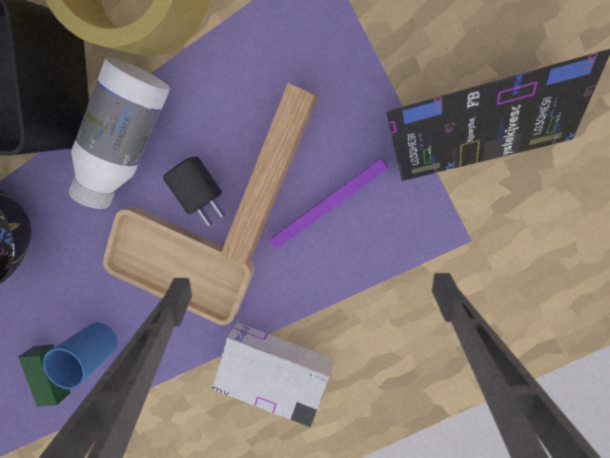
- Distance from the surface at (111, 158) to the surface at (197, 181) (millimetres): 61
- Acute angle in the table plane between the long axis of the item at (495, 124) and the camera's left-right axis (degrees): 16
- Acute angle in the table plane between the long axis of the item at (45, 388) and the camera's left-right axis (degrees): 79
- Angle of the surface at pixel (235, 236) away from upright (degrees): 90
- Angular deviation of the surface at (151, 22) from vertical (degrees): 89
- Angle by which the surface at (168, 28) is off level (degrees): 90
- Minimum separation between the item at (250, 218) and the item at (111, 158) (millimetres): 78
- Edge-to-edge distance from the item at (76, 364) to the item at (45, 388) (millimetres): 33
